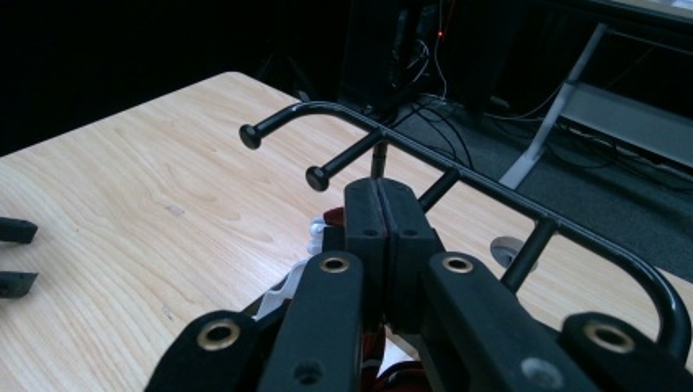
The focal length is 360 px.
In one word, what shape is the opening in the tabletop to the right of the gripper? Round
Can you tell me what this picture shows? A black robot gripper reaches over a light wood table towards a black metal rack with several pegs, with cables and a carpeted floor in the background.
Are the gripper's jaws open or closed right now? Closed, or nearly so
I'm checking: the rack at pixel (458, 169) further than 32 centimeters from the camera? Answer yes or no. no
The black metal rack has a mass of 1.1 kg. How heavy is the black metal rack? 1.1 kg
